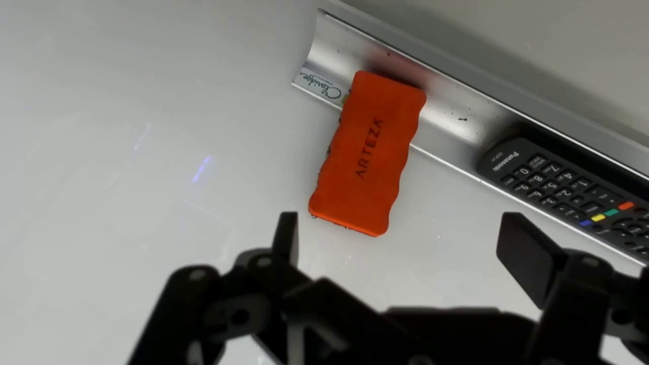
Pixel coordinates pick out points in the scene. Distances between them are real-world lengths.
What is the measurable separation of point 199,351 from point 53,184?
301 millimetres

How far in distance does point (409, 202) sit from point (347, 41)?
0.439 ft

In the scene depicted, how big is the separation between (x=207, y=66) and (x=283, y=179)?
0.111 meters

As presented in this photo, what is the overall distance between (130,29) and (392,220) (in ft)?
0.874

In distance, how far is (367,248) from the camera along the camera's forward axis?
30.3cm

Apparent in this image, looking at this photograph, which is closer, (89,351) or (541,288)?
(541,288)

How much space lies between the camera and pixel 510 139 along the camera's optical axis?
9.91 inches

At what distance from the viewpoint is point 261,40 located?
30.5cm

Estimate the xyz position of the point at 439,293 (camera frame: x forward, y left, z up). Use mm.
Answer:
(300, -91, -89)

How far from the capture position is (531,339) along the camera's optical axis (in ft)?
0.249

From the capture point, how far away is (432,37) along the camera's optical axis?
29.9 cm

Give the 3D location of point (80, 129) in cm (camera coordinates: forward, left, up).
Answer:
(30.5, 20.1, 4.4)

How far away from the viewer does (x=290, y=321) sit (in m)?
0.095

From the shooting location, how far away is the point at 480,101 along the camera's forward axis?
0.259 metres

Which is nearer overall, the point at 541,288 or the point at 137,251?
the point at 541,288

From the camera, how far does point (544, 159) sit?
0.249 m

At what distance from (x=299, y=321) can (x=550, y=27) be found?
30.6 centimetres

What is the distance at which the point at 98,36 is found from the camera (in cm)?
30.6

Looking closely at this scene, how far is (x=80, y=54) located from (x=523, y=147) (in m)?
0.349

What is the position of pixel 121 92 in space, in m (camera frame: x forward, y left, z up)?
(0.304, 0.167, 0.074)
